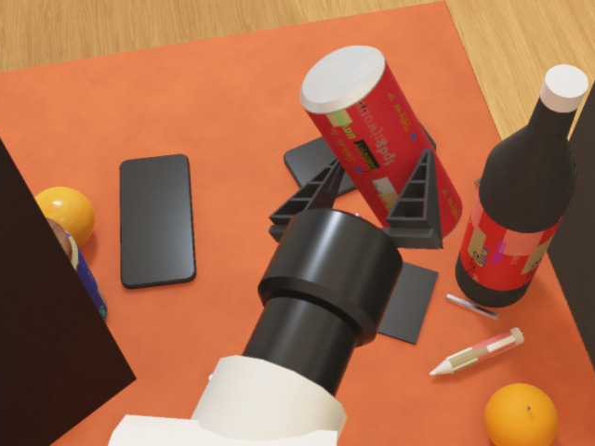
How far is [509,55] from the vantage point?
2.165 m

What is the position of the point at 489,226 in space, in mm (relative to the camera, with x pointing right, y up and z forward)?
(165, -3, 707)

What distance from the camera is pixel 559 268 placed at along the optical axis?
1550 mm

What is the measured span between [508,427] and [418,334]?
5.27 inches

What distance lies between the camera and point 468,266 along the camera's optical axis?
0.787 m

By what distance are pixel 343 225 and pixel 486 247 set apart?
0.332 metres

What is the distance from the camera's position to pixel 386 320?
81.2 centimetres

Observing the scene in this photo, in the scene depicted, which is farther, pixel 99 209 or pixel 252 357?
pixel 99 209

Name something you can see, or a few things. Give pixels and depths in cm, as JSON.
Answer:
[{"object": "marker", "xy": [480, 352], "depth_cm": 77.9}, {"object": "can", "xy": [373, 129], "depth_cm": 45.6}, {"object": "phone", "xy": [156, 222], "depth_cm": 87.1}]

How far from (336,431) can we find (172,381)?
426 millimetres

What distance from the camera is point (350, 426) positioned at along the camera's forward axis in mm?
763

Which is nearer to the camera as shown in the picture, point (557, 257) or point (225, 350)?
point (225, 350)

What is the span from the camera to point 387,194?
1.613ft

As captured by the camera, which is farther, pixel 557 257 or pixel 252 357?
pixel 557 257

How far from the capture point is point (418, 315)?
81.3 centimetres

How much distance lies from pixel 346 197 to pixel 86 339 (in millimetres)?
375

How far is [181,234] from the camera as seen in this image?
86.2 cm

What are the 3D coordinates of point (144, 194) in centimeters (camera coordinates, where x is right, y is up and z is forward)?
(-16.3, 3.0, 88.9)
